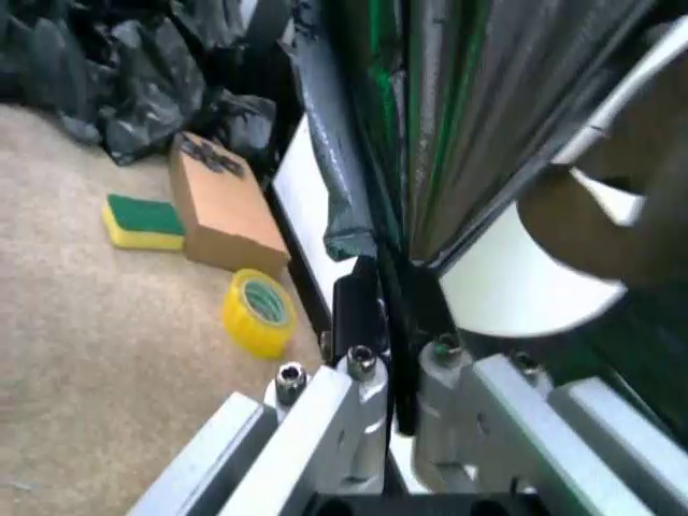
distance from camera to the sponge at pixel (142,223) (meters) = 0.532
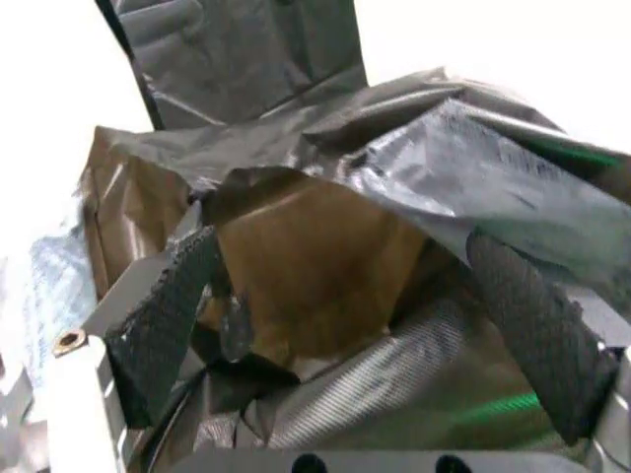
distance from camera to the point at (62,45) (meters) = 0.324
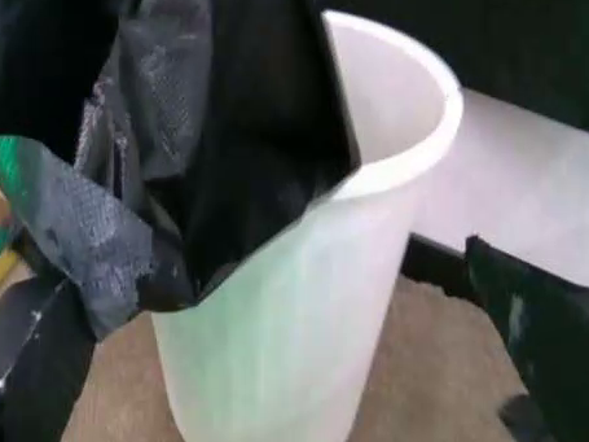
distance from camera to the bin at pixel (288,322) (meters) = 0.266
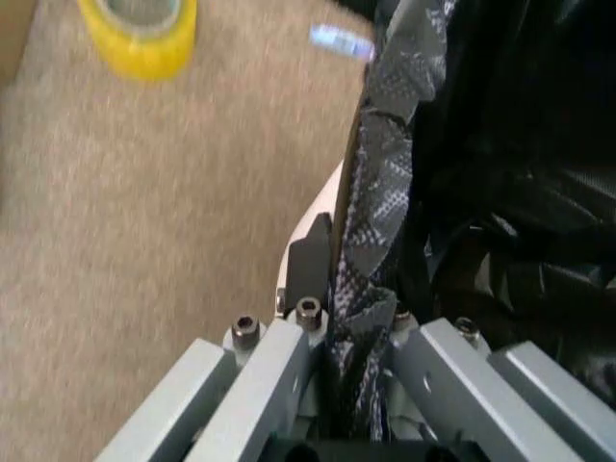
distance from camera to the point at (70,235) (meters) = 0.311
